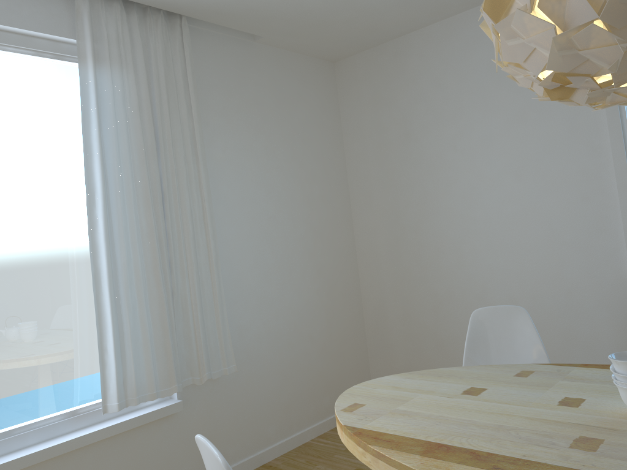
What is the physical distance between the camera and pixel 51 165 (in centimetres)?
267

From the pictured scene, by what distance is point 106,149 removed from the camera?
9.03 feet

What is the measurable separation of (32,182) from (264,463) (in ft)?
6.89

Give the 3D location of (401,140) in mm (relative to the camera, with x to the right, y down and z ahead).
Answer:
(636, -685, 3902)

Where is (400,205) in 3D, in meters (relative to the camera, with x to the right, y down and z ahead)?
(0.63, -0.22, 3.95)

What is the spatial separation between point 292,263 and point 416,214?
0.95m

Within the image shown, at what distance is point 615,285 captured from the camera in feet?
9.99

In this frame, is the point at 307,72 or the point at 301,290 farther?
the point at 307,72

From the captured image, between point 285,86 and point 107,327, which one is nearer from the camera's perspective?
point 107,327

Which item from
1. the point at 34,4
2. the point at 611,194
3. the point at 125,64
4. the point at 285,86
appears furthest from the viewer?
the point at 285,86

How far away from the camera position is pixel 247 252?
343cm

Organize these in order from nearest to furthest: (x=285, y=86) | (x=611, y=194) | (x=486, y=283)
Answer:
(x=611, y=194), (x=486, y=283), (x=285, y=86)

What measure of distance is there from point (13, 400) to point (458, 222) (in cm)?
272

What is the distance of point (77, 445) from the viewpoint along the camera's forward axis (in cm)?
254

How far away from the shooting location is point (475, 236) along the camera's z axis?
11.7 ft

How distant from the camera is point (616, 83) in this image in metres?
1.33

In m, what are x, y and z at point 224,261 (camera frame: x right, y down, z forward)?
(-0.54, 0.16, 3.29)

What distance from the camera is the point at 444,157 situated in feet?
12.1

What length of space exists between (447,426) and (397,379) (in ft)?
1.88

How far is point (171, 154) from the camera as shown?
2.99 metres

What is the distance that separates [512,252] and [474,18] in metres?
1.54

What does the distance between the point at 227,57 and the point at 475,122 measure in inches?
65.9
